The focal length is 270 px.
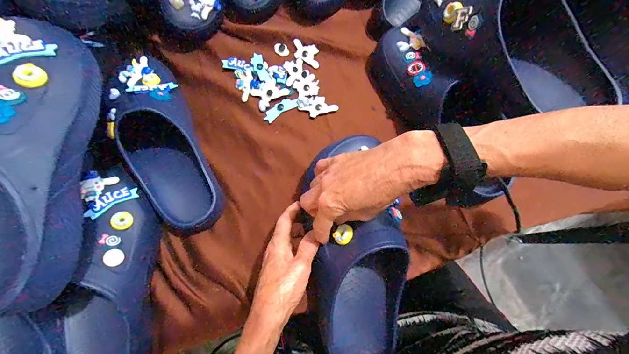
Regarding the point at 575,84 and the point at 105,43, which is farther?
the point at 105,43

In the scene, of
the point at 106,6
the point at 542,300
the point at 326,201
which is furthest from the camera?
the point at 542,300

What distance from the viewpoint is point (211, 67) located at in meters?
0.488

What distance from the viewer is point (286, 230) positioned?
0.341 meters

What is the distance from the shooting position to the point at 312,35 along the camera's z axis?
500mm

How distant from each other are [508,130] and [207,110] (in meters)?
0.423

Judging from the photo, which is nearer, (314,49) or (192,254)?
(192,254)

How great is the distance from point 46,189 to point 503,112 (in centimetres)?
49.3

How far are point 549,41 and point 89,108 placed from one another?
52.4 cm

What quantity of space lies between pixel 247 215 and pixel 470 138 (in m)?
0.314

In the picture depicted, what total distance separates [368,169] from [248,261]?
0.238m

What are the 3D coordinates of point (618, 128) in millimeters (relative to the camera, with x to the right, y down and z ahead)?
(221, -35, 200)

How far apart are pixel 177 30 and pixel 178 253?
1.183ft

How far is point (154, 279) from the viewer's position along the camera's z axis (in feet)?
1.267

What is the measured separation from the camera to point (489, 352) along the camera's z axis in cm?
21.5

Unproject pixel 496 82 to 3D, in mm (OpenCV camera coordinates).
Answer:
(219, -114, 330)

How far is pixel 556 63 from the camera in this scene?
12.65 inches

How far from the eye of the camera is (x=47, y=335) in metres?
0.323

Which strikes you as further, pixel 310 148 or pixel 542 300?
pixel 542 300

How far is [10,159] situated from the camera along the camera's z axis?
23.6 cm

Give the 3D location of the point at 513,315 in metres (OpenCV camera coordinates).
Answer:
(0.670, 0.464, 0.921)

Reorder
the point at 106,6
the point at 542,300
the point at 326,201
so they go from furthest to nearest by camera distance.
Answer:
the point at 542,300 → the point at 106,6 → the point at 326,201

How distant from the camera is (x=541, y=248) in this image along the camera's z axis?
98.2cm
